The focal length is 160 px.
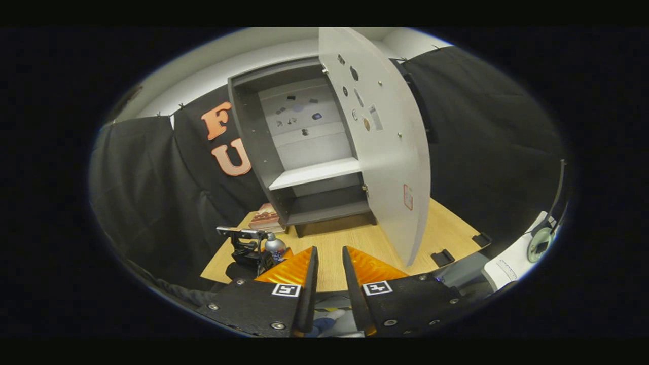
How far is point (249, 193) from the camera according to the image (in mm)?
1125

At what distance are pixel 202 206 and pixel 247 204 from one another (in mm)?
444

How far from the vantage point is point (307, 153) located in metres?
0.90

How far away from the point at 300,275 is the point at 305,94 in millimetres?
958

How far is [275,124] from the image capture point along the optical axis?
2.561 feet

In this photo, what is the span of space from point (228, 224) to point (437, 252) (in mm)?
1517

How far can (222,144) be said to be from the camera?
861 mm

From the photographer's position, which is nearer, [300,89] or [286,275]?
[286,275]

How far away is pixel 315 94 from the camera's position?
2.313ft

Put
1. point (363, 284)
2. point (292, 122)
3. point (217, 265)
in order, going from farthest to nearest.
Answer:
point (292, 122) > point (217, 265) > point (363, 284)

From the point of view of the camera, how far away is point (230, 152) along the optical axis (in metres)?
0.92

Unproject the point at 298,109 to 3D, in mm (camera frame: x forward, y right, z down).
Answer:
(752, -154, -563)

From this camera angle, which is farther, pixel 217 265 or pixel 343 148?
pixel 343 148

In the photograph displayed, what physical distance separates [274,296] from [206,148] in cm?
122.2

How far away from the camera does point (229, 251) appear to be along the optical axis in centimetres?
69.7

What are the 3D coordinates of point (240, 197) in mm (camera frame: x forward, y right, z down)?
(1120, -695, 30)

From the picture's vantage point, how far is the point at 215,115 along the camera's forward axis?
71.7 centimetres
